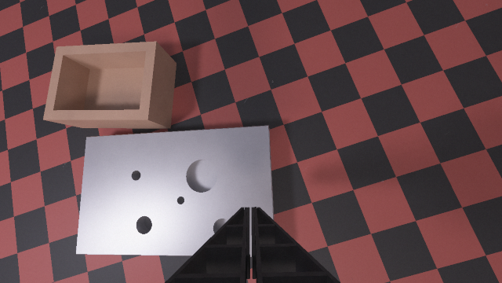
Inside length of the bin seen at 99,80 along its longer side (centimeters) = 7.5
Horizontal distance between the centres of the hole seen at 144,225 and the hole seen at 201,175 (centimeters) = 5.7
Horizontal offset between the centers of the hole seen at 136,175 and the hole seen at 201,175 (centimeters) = 5.4
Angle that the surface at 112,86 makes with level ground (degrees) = 0
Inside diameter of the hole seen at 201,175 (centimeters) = 2.5
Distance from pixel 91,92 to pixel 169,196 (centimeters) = 12.8
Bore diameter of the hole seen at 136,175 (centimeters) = 0.8
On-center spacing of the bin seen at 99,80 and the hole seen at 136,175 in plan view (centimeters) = 7.9
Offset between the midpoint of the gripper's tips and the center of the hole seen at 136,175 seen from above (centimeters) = 9.7
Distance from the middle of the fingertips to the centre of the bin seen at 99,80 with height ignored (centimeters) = 15.5
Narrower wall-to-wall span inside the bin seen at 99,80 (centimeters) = 4.8
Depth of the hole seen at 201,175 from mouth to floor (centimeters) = 0.6
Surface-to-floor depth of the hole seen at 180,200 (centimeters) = 0.6
